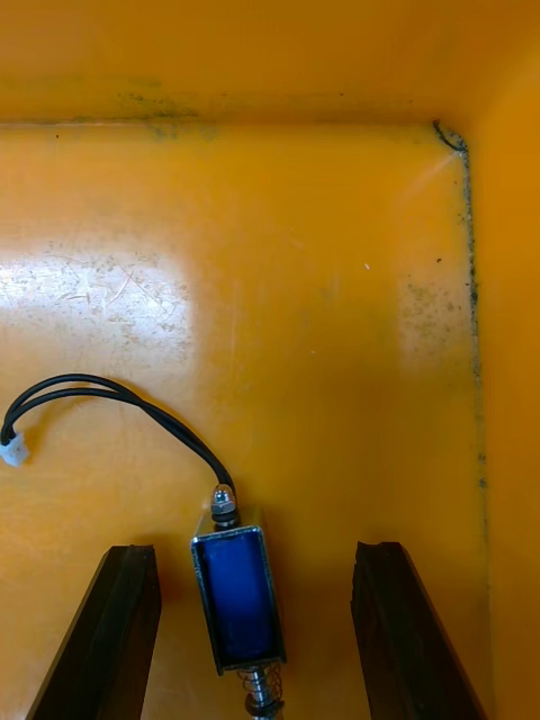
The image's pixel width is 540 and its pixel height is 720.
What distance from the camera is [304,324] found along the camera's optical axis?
112mm

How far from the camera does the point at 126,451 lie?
107 millimetres

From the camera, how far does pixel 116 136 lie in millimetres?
110

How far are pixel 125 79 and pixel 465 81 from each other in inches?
3.06

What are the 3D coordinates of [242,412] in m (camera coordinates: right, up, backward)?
(-0.004, -0.016, -0.110)

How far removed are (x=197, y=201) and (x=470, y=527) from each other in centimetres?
10.9

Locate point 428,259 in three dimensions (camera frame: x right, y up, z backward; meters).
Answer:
(0.044, 0.024, -0.116)

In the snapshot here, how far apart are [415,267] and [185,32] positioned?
0.07 meters

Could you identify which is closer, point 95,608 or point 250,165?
point 95,608

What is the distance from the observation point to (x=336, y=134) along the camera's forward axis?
0.12m

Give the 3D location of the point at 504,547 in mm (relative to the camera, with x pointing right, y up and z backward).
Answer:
(62, -50, -110)

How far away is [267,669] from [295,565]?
0.02 meters

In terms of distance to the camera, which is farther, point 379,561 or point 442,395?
point 442,395

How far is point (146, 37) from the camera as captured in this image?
8.6 cm

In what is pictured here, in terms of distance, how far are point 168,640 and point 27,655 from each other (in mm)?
33

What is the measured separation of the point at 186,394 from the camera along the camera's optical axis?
10.9 cm

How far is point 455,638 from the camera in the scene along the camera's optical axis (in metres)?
0.11

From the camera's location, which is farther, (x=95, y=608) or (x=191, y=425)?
(x=191, y=425)

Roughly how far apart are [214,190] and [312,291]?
0.117 feet

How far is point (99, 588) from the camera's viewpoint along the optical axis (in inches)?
3.33

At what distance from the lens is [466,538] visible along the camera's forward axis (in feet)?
0.37
